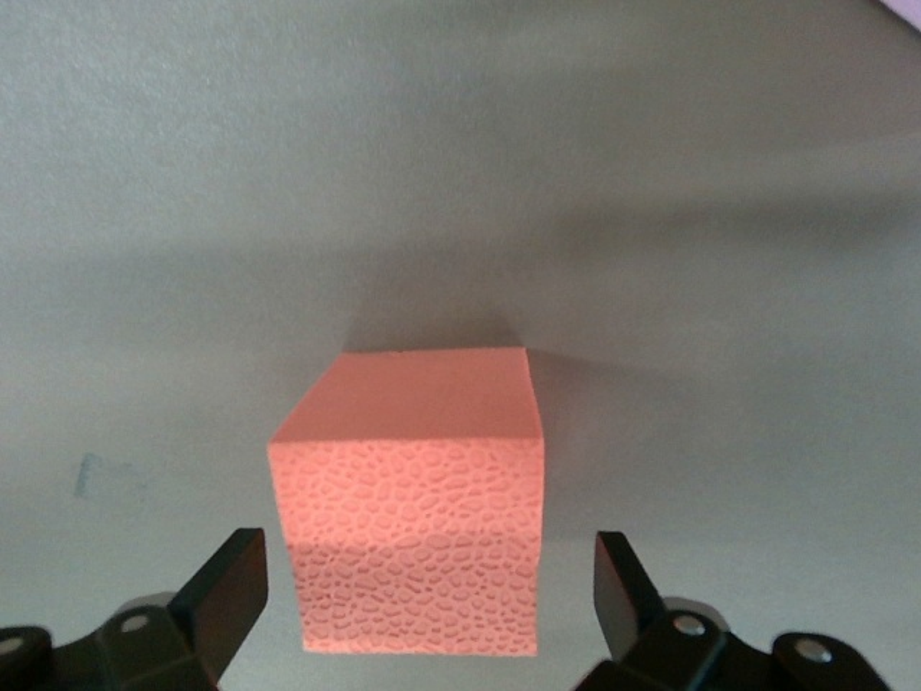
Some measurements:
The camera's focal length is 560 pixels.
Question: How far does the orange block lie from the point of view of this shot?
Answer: 120mm

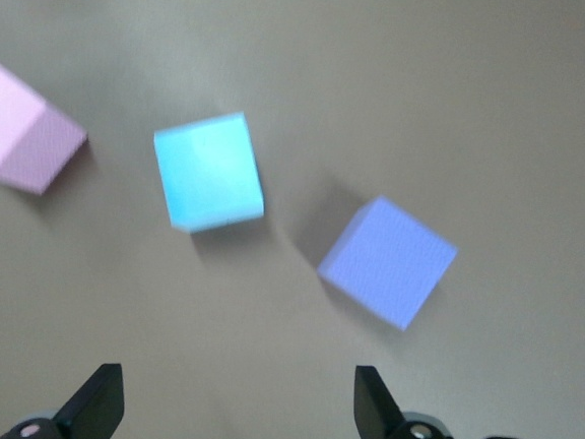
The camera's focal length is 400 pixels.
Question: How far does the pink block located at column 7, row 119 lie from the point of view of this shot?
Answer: 255mm

